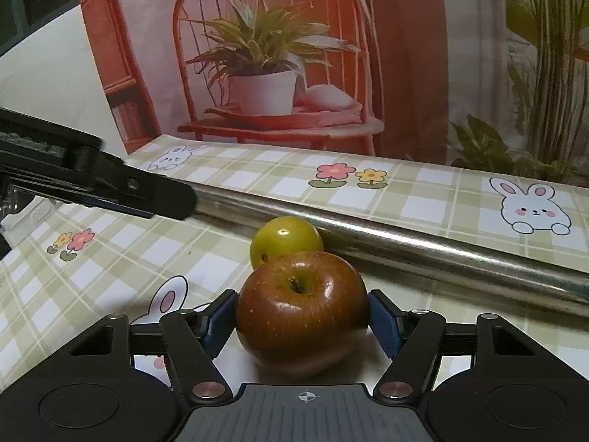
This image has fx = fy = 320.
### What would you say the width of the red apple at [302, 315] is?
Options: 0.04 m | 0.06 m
0.06 m

